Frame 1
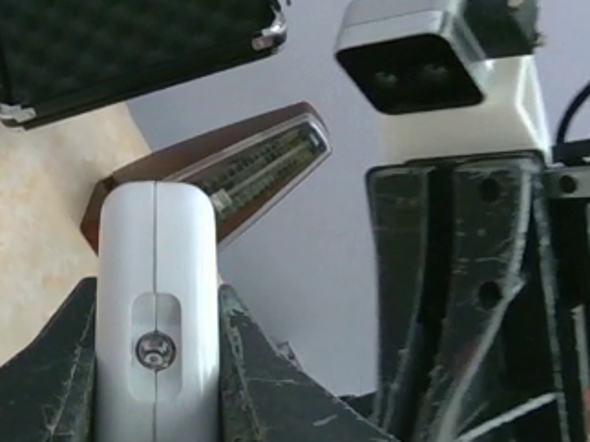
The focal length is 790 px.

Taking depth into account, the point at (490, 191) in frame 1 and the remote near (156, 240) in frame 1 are 172 mm apart.
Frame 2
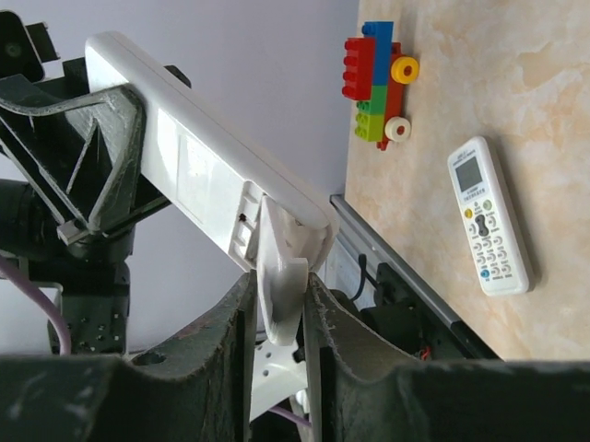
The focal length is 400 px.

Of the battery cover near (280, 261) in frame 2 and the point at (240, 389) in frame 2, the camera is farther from the battery cover near (280, 261) in frame 2.
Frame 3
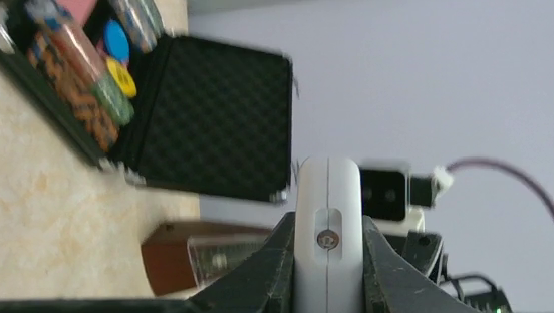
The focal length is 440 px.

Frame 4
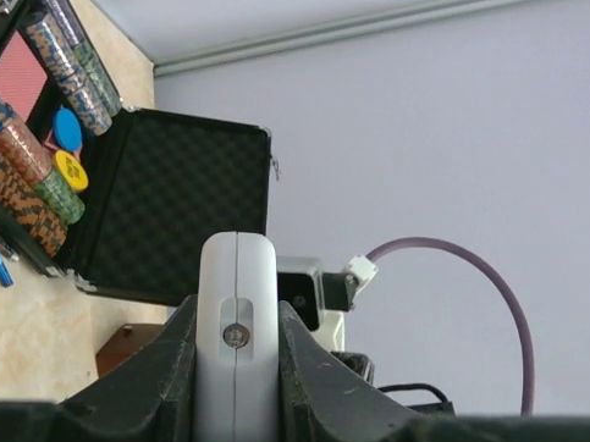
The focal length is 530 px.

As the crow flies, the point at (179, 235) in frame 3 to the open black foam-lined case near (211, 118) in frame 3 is 180 mm.
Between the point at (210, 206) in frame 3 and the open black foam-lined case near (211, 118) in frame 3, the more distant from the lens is the point at (210, 206) in frame 3.
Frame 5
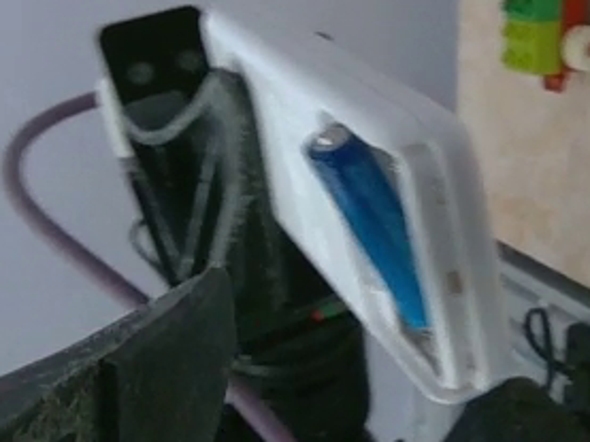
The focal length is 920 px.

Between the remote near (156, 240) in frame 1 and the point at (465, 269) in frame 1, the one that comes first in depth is the remote near (156, 240) in frame 1.
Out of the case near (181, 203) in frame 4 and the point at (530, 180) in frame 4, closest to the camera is the case near (181, 203) in frame 4.
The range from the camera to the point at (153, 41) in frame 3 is 660 mm.
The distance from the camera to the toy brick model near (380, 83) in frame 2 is 439 mm.
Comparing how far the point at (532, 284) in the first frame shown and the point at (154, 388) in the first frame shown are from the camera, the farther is the point at (532, 284) in the first frame shown.
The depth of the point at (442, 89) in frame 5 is 753 mm.
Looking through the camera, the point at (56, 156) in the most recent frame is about 659 mm away.
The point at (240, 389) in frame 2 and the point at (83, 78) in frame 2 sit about 204 mm from each other.
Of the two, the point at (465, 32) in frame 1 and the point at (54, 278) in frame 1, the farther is the point at (54, 278) in frame 1.
